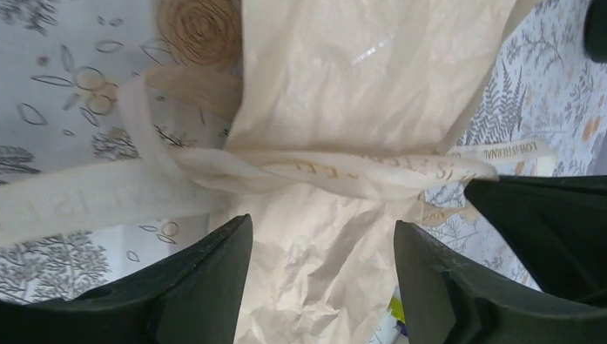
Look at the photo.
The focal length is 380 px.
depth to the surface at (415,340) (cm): 11
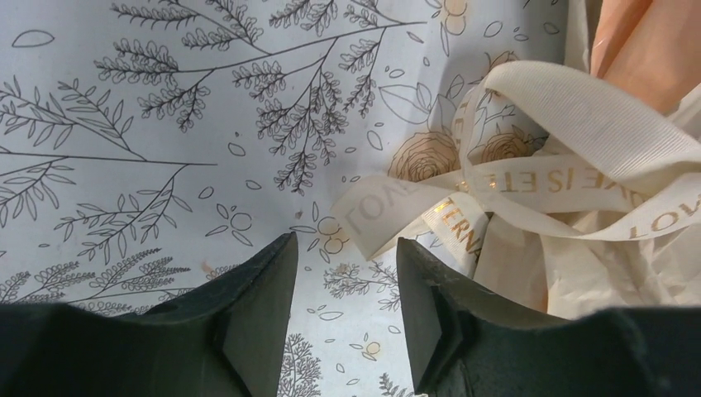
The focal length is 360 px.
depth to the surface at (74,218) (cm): 13
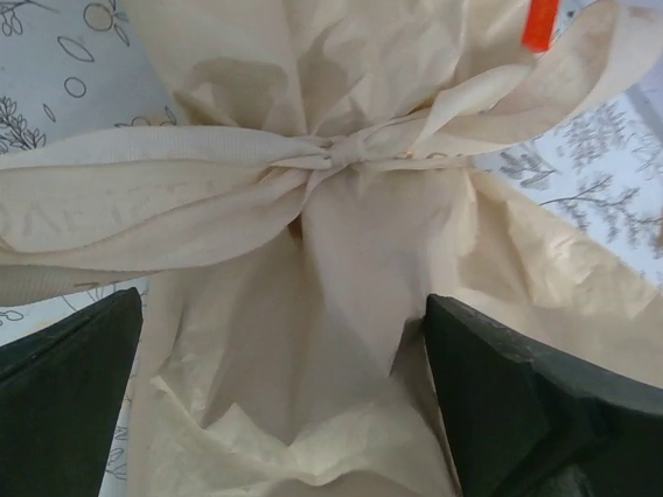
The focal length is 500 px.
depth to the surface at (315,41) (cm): 14
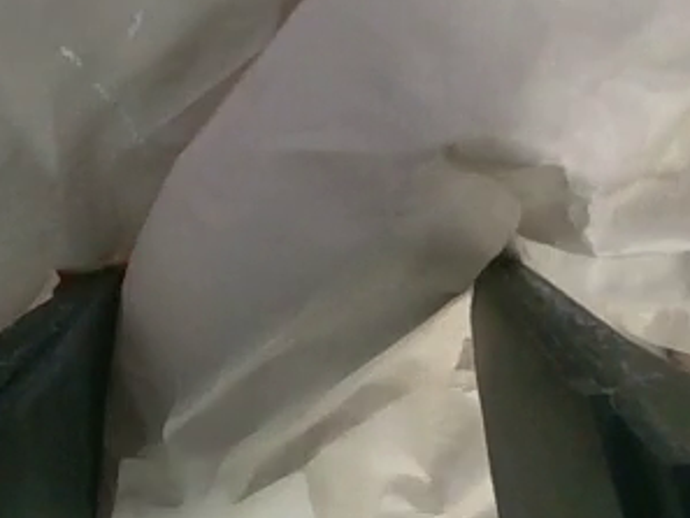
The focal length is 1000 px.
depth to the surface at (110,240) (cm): 14
